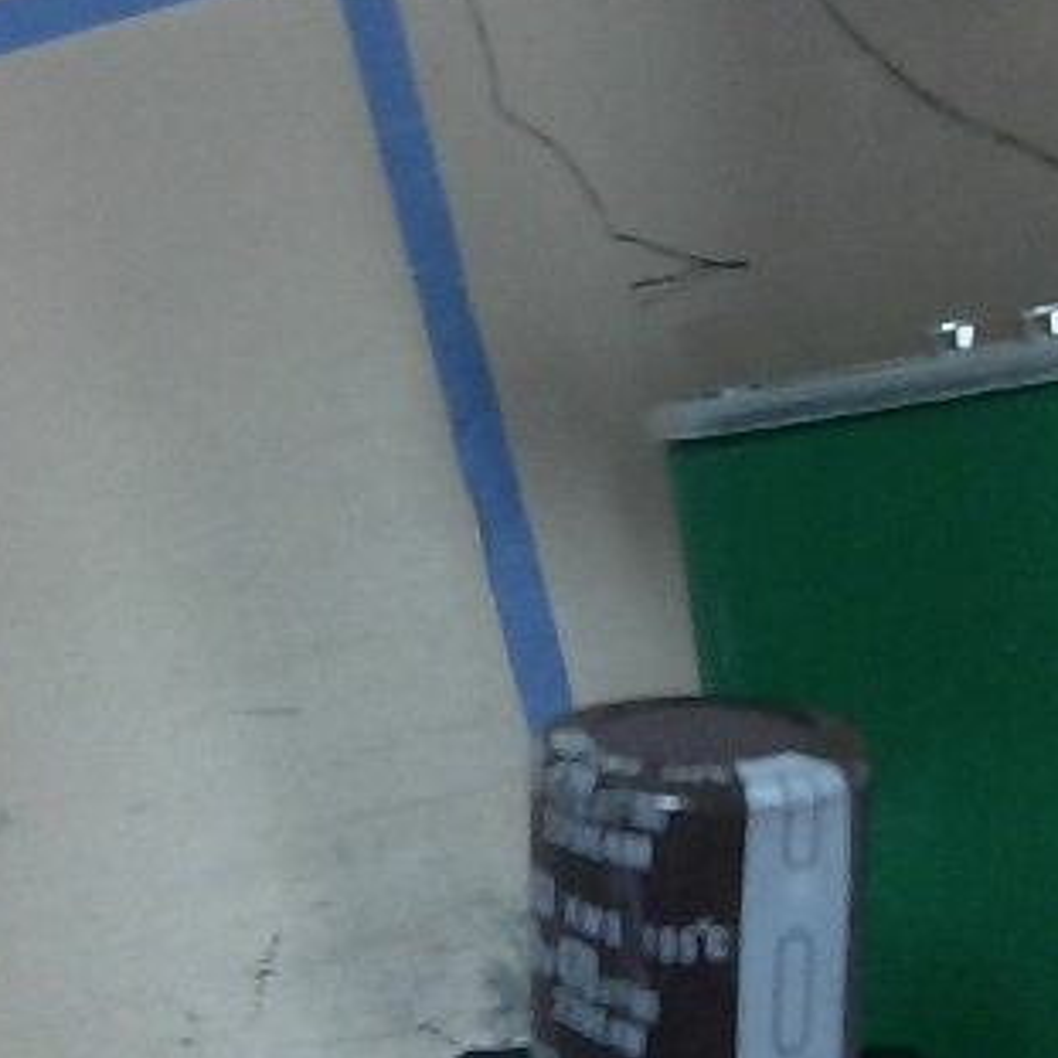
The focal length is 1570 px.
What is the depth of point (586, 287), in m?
0.30
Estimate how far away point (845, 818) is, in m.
0.13
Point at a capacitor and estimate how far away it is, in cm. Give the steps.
Location: (695, 821)
Opposite edges: (531, 1022), (854, 1035)
Size in the image = √((854 − 531)² + (1035 − 1022)²) = 323 px
True size ≈ 2.9 cm
Distance = focal length × true size / size in the image = 1570 × 2.9 / 323 = 14.1 cm
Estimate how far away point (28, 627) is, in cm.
31.2
